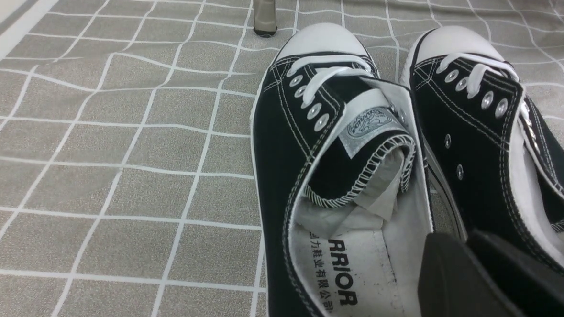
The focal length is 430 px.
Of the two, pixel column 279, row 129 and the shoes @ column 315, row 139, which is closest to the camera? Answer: The shoes @ column 315, row 139
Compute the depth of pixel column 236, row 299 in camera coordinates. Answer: 0.224 meters
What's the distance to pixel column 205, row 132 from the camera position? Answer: 0.310 meters
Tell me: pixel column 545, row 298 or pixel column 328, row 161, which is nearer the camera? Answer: Pixel column 545, row 298
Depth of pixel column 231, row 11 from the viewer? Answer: 0.440 meters
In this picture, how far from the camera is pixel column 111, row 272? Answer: 0.233 meters
